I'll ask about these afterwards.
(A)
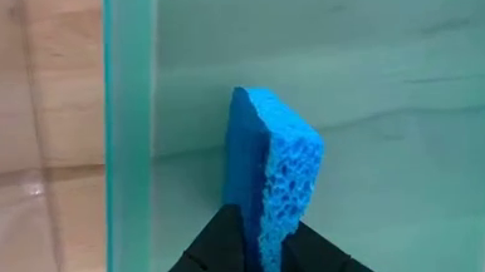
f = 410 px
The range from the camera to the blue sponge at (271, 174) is 85 mm.
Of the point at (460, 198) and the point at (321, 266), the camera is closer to the point at (321, 266).
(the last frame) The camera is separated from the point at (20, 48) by 172 mm.
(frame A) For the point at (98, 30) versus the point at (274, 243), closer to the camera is the point at (274, 243).
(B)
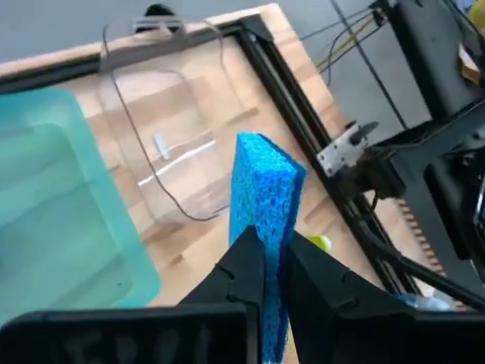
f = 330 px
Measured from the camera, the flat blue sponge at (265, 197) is 96 mm away.
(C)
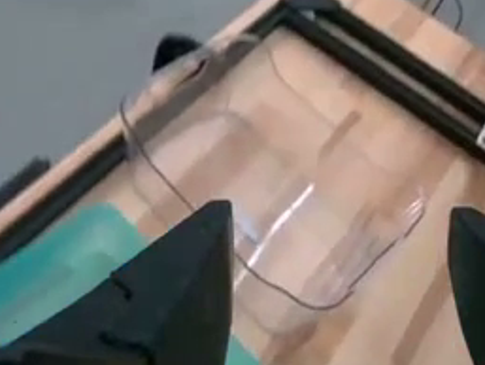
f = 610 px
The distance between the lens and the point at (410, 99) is 725 mm.
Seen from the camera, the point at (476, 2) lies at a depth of 2232 mm.
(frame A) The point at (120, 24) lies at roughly 176 mm from the camera.
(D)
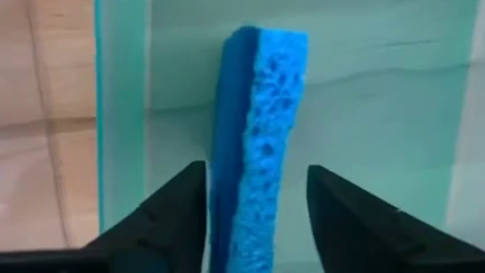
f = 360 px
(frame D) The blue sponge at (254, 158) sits 84 mm from the camera.
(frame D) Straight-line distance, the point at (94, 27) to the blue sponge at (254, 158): 122 mm.
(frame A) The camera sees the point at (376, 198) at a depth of 200 mm.
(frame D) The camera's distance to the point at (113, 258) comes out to 39 mm.
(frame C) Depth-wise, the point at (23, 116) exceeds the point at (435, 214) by 954 mm.
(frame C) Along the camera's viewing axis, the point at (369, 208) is 647 mm out.
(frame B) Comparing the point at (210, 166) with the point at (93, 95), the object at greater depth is the point at (210, 166).
